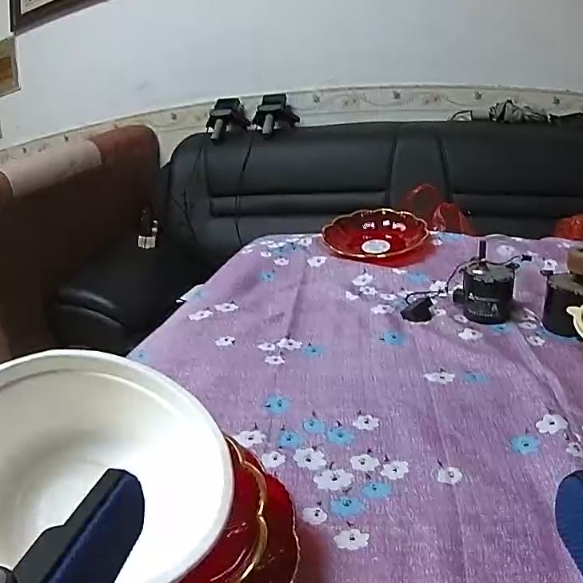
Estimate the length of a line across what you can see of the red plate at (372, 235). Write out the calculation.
True span ≈ 16.5 cm
Edges: (321, 235), (429, 235)
Span in pixels = 429 - 321 = 108 px
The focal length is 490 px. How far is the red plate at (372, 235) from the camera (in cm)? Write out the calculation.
Distance = focal length * true span / span in pixels = 490 * 16.5 / 108 = 74.9 cm
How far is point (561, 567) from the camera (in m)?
0.263
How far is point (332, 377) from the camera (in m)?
0.459
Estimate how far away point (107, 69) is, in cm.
168.5
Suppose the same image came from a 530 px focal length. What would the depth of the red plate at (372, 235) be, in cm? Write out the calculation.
Distance = focal length * true span / span in pixels = 530 * 16.5 / 108 = 81.0 cm
